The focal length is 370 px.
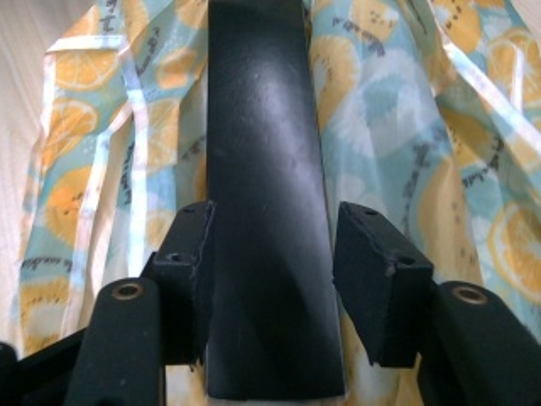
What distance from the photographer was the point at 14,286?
18.2 centimetres

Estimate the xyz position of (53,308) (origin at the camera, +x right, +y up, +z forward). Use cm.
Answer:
(-10.2, -5.0, 16.4)

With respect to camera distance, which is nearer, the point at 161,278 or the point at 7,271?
the point at 161,278

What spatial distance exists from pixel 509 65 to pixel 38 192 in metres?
0.281

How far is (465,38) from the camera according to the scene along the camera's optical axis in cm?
21.9

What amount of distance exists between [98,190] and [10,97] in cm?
10.3

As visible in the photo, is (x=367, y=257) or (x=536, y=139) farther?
(x=536, y=139)

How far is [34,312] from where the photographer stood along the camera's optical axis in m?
0.159

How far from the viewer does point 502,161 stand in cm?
19.1

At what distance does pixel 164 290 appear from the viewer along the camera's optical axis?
2.77 inches

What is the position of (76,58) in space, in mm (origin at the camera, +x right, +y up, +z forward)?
(-113, 85, 205)

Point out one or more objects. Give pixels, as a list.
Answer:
- long black box (266,170)

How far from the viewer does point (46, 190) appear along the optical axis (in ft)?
0.607

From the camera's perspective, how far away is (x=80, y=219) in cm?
18.0

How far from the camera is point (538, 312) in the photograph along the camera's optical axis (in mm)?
184

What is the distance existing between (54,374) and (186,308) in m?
0.025

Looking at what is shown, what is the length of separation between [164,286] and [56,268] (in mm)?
133

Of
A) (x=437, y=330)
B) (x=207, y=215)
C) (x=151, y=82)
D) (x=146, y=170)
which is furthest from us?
(x=151, y=82)
